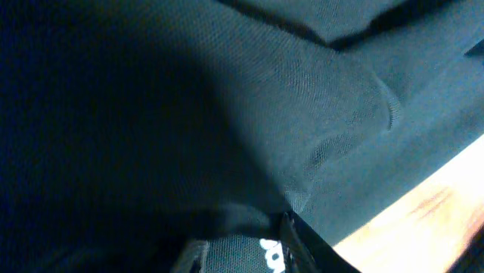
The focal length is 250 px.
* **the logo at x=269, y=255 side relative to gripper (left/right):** right
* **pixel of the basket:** basket not found
